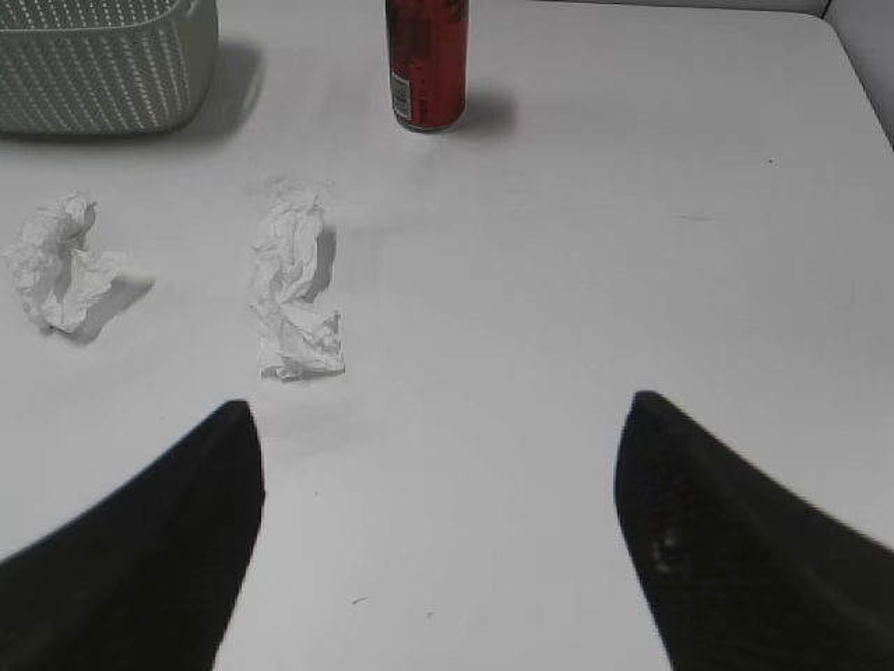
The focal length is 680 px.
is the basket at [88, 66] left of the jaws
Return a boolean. True
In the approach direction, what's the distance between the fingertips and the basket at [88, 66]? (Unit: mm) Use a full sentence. The remaining forward travel before the fingers are even with the basket at [88, 66] is 376 mm.
